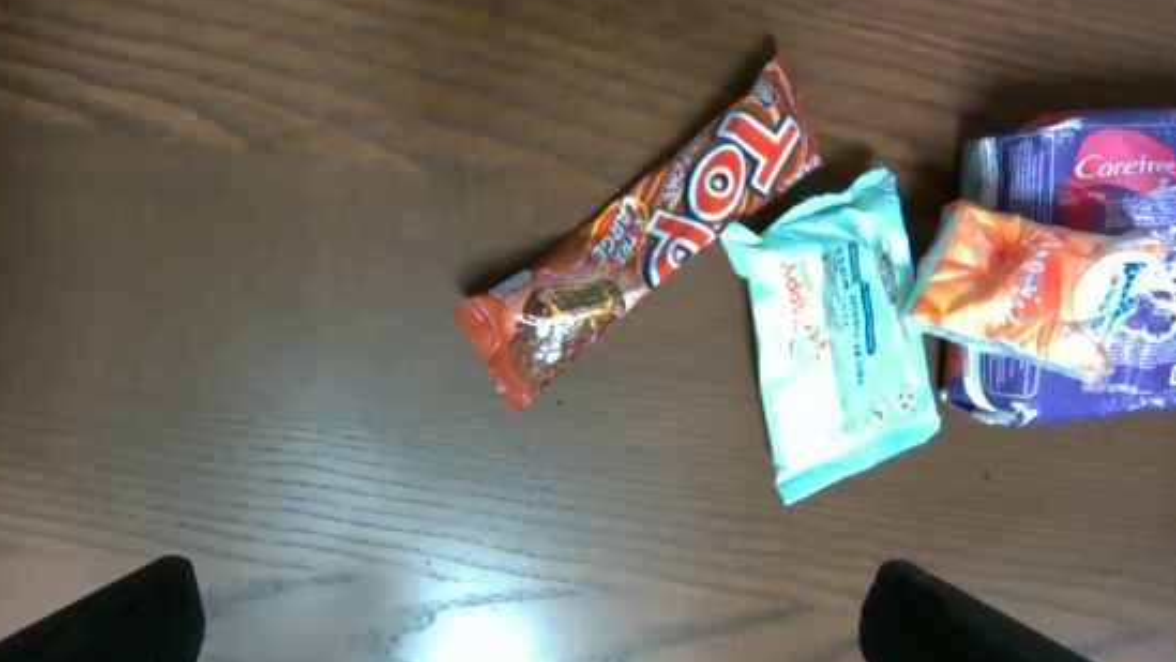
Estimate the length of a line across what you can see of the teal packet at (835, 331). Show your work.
Real size: about 12.1 cm
Opposite edges: (806, 199), (866, 467)
Size in the image = sqrt((866 - 806)^2 + (467 - 199)^2) = 275 px
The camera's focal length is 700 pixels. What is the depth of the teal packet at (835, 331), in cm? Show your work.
Depth = focal length * real size / size in the image = 700 * 12.1 / 275 = 30.8 cm
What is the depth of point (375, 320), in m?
0.300
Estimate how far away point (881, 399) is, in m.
0.296
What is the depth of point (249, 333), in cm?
29.6
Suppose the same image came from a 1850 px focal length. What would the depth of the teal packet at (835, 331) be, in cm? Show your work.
Depth = focal length * real size / size in the image = 1850 * 12.1 / 275 = 81.4 cm
